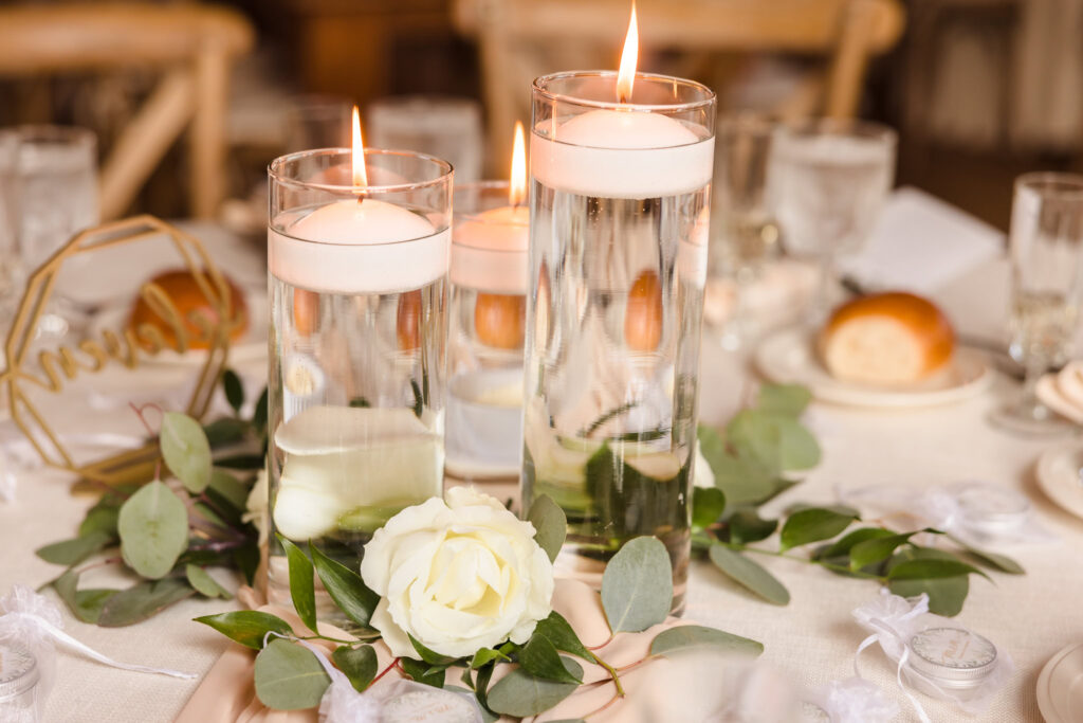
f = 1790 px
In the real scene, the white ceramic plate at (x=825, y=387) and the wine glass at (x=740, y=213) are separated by 205 mm, point to point.
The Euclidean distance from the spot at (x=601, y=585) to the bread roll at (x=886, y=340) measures 408 mm.
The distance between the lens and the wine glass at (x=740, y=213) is 1325 mm.
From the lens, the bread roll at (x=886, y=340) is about 1186 mm away.
